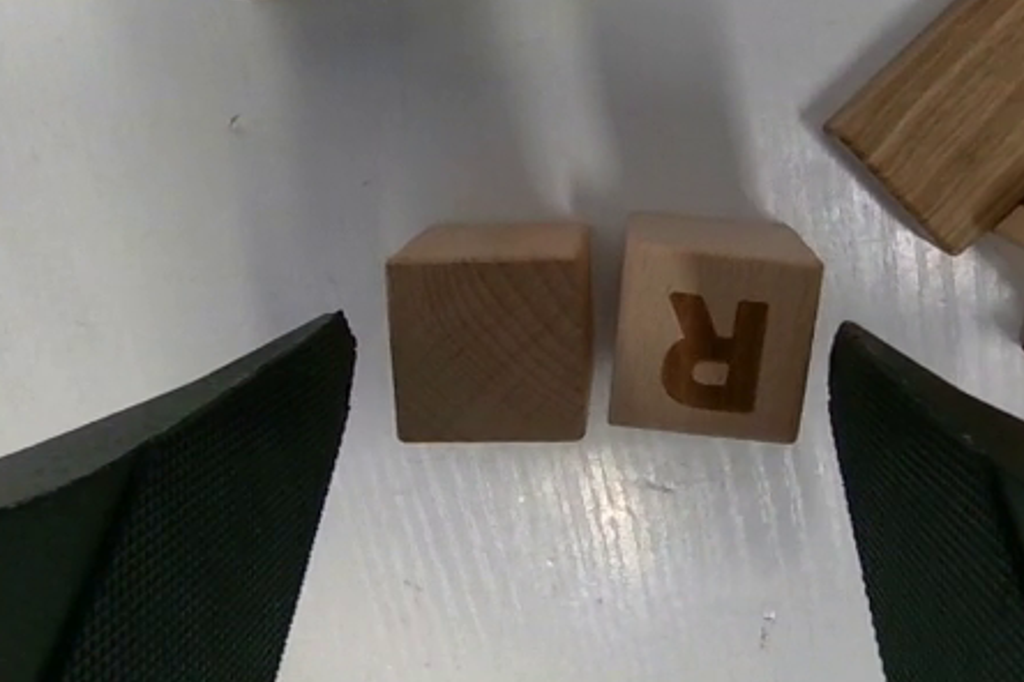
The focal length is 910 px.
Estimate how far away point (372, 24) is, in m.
0.159
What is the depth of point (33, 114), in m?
0.163
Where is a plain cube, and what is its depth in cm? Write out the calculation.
Location: (490, 298)
Edge pixels: (390, 332), (591, 332)
Apparent size = 591 − 390 = 201 px
Real size ≈ 3.1 cm
Depth = focal length × real size ÷ apparent size = 910 × 3.1 ÷ 201 = 14.0 cm
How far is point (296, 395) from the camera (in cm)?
12.8
